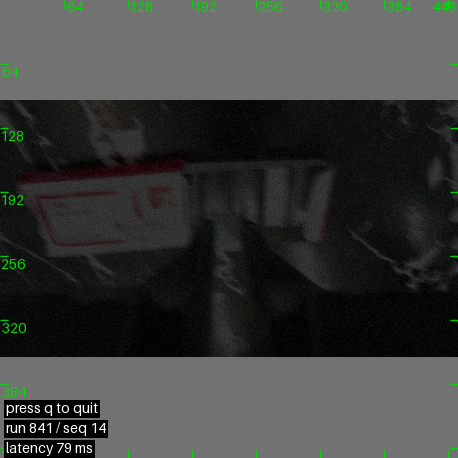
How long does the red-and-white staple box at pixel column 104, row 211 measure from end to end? Roughly 6.5 cm at its longest.
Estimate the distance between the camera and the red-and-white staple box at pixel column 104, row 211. Looks like 15.1 cm.
